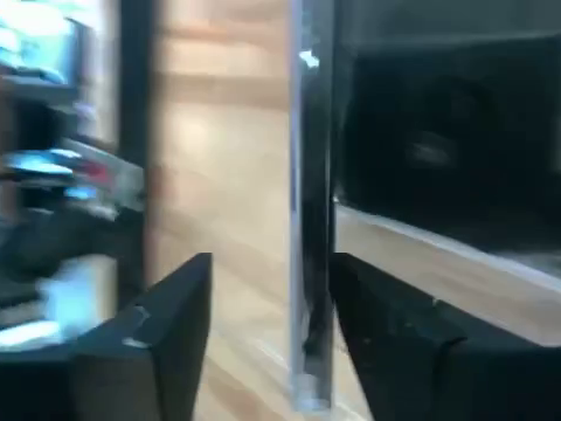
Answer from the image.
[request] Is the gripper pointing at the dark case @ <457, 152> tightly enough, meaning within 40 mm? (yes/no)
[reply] no
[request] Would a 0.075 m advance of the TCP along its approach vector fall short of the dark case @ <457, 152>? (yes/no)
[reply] yes
